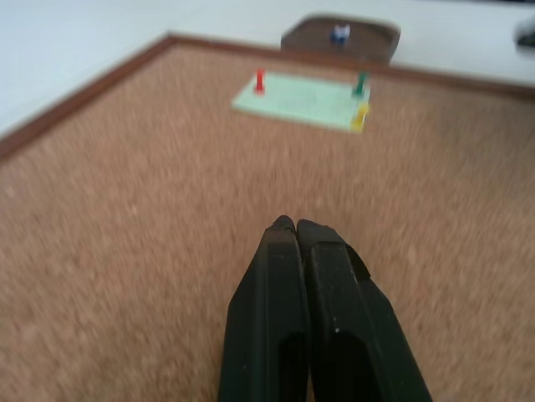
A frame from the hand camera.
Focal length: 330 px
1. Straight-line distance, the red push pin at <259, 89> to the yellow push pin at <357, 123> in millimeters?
68 millimeters
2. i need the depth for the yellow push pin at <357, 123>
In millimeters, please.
182 millimeters
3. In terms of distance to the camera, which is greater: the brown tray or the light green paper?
The brown tray
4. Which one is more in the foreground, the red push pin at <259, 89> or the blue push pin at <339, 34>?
The red push pin
